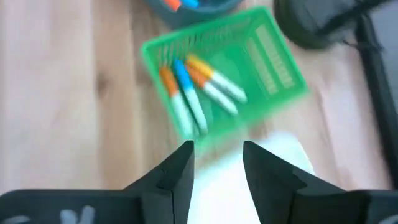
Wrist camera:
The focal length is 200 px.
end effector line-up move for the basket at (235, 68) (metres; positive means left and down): (-0.037, -0.017)
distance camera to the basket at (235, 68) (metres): 0.265
